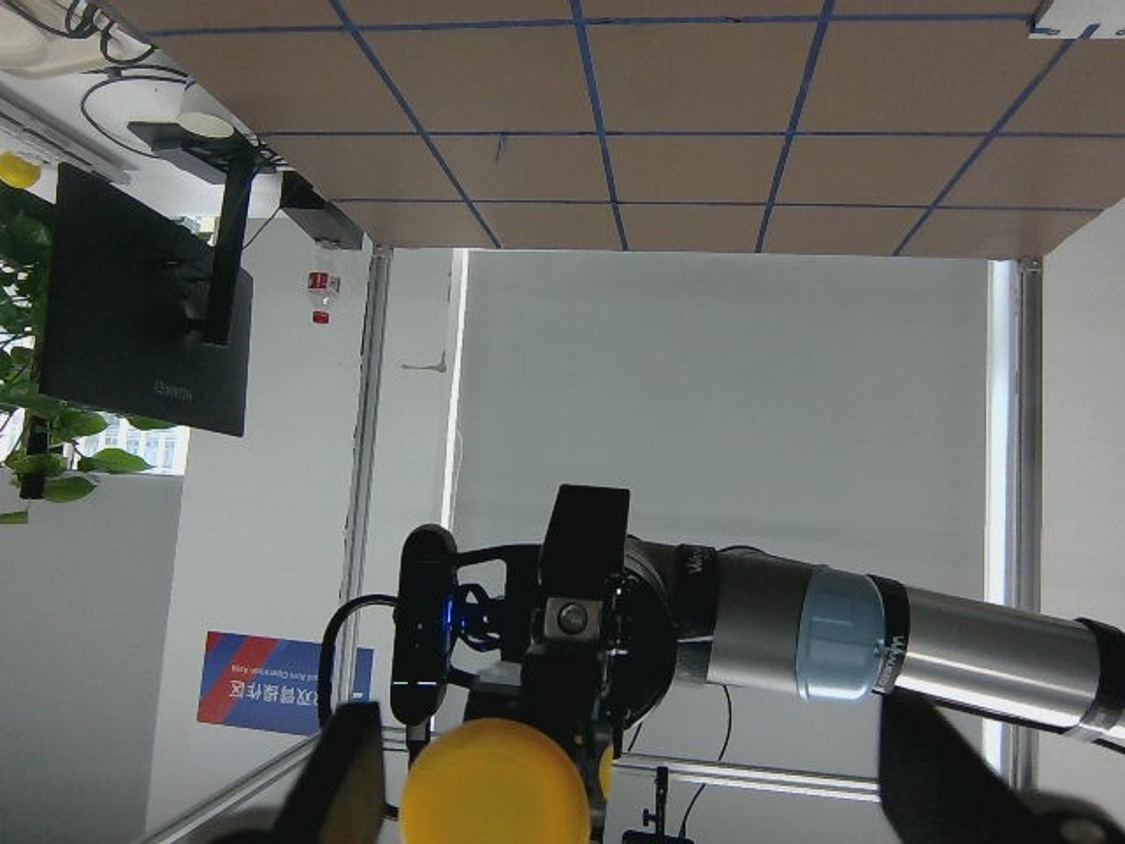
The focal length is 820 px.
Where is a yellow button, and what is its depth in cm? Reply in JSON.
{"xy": [494, 781], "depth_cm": 15.4}
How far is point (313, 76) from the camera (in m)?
0.95
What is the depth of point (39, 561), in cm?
286.5
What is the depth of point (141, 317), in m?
1.24
